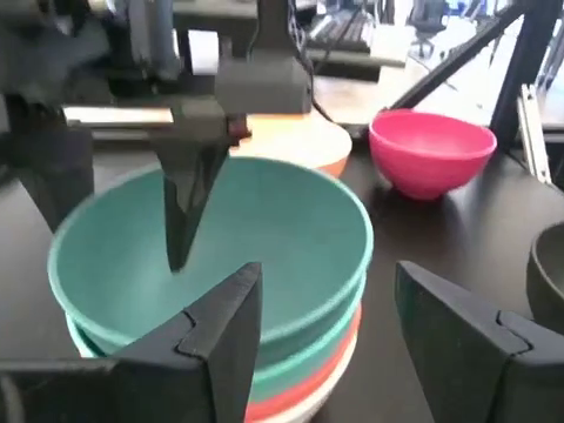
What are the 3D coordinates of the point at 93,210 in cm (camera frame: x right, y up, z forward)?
(-10.0, 0.0, 20.5)

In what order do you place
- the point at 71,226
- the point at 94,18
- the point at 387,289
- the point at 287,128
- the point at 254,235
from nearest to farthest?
the point at 94,18, the point at 71,226, the point at 254,235, the point at 387,289, the point at 287,128

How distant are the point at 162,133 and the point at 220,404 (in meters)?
0.123

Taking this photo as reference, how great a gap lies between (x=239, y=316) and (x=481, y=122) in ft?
2.309

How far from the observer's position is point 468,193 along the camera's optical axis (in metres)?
0.483

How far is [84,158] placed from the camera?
212mm

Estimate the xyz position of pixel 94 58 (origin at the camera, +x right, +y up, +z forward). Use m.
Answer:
(-0.074, 0.061, 0.153)

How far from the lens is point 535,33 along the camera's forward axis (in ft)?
1.698

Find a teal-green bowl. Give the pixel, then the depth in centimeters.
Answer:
[210, 254], 25.0 centimeters

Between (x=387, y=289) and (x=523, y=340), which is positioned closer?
(x=523, y=340)

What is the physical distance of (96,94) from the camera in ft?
0.572

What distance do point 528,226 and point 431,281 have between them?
0.413 metres

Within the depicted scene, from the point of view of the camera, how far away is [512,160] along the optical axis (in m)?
0.570

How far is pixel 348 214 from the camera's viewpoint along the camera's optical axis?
7.97 inches

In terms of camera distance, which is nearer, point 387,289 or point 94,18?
point 94,18

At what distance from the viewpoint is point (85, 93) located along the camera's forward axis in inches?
6.88

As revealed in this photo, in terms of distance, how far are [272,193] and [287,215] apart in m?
0.017

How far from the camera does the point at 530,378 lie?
53 mm
